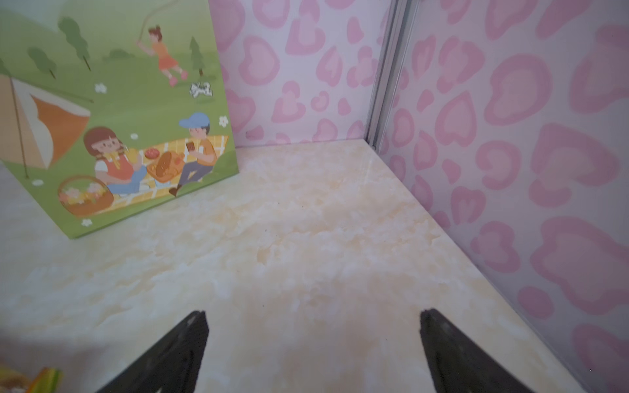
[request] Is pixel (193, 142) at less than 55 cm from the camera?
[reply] Yep
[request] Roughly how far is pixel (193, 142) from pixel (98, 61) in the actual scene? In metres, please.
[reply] Straight line: 0.110 m.
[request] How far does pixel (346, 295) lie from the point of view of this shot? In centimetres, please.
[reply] It's roughly 22.3 cm from the lens.
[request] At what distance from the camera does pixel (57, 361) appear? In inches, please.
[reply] The camera is 6.7 in from pixel (57, 361).
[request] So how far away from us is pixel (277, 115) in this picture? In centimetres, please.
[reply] About 44.4 cm from the camera.
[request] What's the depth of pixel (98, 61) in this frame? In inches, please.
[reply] About 7.8 in from the camera.
